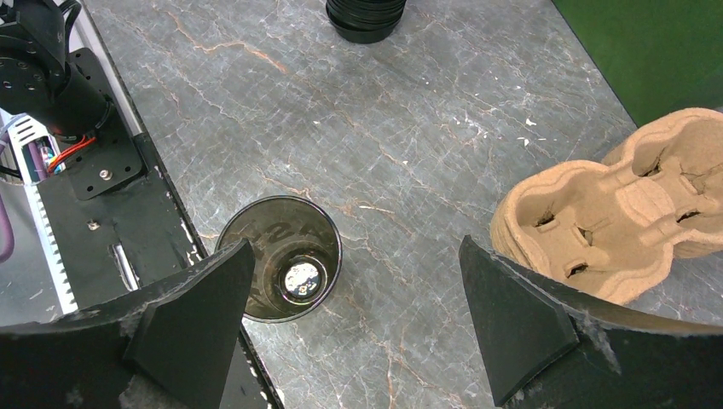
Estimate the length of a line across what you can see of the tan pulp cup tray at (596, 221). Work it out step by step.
True size ~ 9.3 cm
Edge pixels: (600, 164), (655, 284)
Size in the image = sqrt((655 - 600)**2 + (284 - 164)**2) = 132 px
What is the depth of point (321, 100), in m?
0.411
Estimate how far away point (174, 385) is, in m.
0.087
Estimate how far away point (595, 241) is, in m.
0.299
